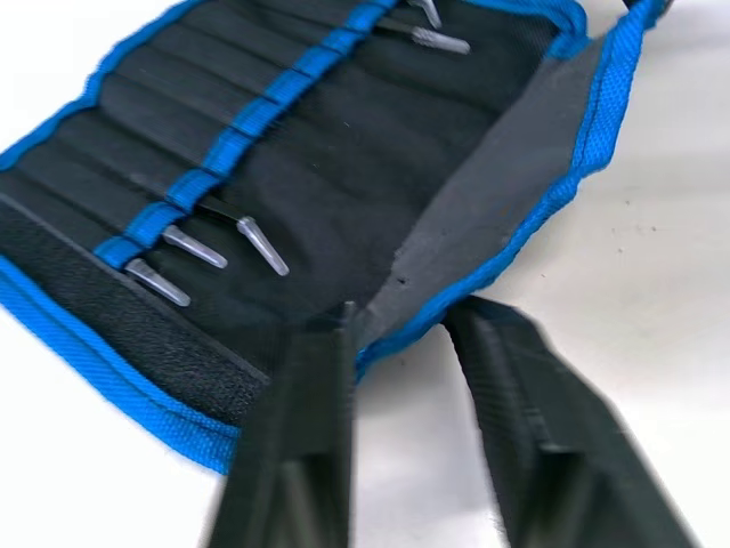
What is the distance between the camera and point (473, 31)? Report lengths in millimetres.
~175 millimetres
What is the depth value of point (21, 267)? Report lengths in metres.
~0.130 metres
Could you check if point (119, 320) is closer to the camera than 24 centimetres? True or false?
True
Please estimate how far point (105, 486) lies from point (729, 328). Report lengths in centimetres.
~15.7 centimetres
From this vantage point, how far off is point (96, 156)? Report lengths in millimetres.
~150 millimetres
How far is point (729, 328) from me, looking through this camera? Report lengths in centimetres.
~11.2 centimetres
